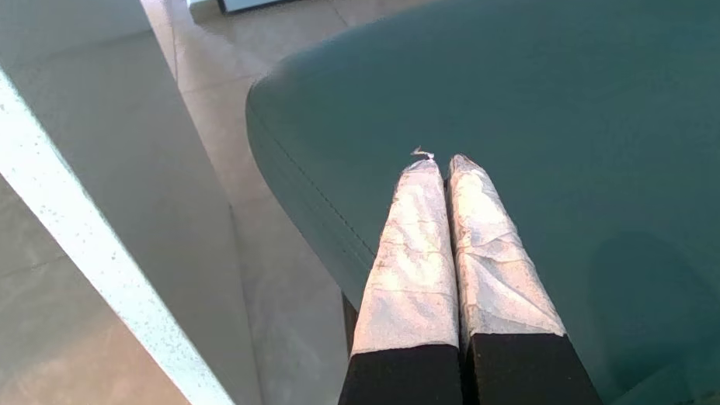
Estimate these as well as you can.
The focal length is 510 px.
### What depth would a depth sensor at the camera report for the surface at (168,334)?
~51.9 cm.

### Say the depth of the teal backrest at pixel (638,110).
~27.5 cm.

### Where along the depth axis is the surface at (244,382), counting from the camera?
~73.3 cm.

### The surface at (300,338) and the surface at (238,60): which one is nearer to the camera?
The surface at (300,338).

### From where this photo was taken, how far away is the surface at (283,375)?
~84.1 cm.

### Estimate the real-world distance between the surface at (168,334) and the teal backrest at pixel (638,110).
~46.7 cm.

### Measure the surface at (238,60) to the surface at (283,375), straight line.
~114.9 cm.

